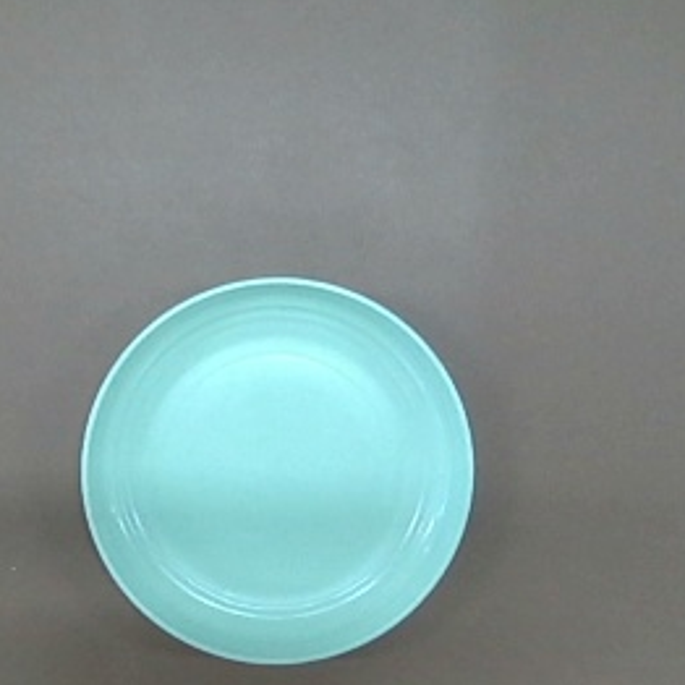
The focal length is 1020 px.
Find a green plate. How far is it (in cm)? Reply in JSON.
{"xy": [281, 453], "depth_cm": 53.0}
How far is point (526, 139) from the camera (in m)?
0.517
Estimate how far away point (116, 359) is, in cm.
53.1
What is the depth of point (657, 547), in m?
0.543
